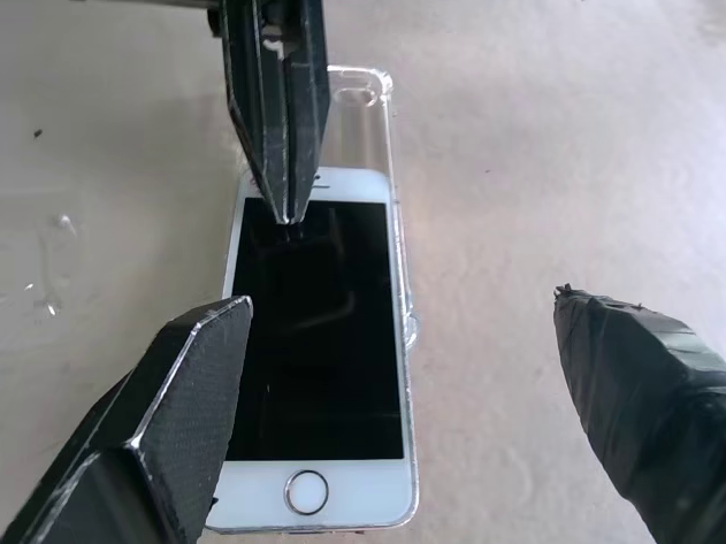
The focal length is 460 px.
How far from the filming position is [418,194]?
18.4 cm

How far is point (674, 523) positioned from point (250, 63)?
5.39 inches

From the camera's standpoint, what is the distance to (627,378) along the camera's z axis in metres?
0.073

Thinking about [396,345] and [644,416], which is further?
[396,345]

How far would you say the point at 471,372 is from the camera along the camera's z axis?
156 mm

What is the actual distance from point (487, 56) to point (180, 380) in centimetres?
21.9

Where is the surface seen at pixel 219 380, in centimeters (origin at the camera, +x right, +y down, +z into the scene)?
(-2.6, 1.9, 8.0)

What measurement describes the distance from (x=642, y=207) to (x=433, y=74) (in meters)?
0.112

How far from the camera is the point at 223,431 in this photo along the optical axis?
0.082 metres

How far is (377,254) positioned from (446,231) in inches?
1.55

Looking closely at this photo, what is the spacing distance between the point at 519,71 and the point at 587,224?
8.7 cm

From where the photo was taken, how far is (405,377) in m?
0.135

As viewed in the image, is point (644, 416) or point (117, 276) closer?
point (644, 416)

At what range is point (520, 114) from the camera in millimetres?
212

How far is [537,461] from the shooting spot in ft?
0.484

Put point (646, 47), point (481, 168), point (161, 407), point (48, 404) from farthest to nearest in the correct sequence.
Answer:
point (646, 47) → point (481, 168) → point (48, 404) → point (161, 407)

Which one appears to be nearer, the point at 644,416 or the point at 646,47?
the point at 644,416

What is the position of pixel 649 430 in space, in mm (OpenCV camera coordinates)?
(43, 24, 68)

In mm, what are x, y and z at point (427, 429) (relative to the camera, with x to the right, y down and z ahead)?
(21, 50, 145)

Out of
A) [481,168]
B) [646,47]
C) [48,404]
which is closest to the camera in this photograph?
[48,404]

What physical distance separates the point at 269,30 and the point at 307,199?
0.051 meters

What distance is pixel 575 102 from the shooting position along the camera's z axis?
0.220m

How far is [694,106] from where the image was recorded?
0.232 meters
